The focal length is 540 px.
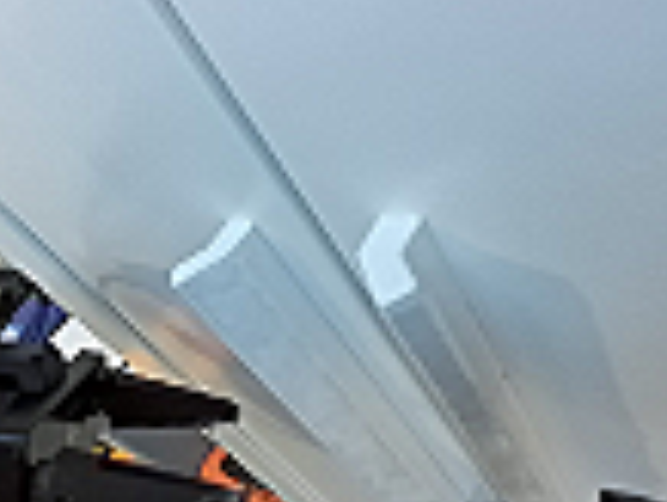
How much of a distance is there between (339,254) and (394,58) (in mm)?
76

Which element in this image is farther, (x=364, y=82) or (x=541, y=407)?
(x=541, y=407)

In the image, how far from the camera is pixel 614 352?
0.462 ft

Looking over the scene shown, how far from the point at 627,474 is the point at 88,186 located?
24.7cm

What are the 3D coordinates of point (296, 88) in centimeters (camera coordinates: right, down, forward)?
(-0.9, -4.0, 13.3)

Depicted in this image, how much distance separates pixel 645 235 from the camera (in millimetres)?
111

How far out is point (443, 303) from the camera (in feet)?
0.48

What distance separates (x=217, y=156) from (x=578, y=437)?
0.15 metres

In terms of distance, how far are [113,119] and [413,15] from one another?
0.13 metres

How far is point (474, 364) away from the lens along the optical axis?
15.2 cm

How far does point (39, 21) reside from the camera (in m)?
0.17

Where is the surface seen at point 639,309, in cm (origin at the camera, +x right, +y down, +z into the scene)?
(7.2, 1.4, 12.5)

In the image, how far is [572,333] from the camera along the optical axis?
0.14 meters

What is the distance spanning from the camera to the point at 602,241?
117 mm

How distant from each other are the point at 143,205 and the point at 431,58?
0.16 meters

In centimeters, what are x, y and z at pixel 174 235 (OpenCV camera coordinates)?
(-7.0, -0.7, 23.6)

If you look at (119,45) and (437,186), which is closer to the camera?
(437,186)

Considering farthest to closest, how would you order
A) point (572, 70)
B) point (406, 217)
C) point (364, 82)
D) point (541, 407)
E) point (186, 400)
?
point (186, 400), point (541, 407), point (406, 217), point (364, 82), point (572, 70)

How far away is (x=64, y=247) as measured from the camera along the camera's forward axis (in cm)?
33.6

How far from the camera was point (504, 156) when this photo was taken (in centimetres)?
11.5

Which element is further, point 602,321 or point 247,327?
point 247,327

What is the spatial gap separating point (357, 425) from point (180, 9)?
173 millimetres

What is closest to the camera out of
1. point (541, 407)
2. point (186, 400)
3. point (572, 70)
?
point (572, 70)
